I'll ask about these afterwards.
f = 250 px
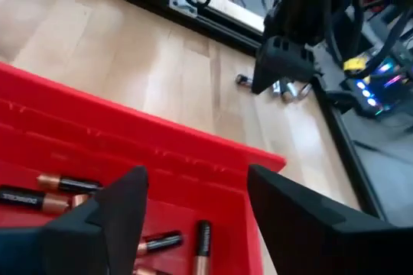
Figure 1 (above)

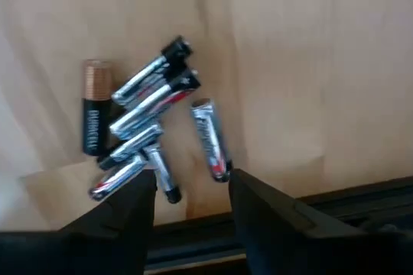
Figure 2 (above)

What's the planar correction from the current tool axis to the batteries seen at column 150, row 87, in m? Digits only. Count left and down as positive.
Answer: [+0.021, -0.036]
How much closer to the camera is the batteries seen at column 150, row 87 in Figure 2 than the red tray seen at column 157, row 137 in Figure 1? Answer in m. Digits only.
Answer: 0.045
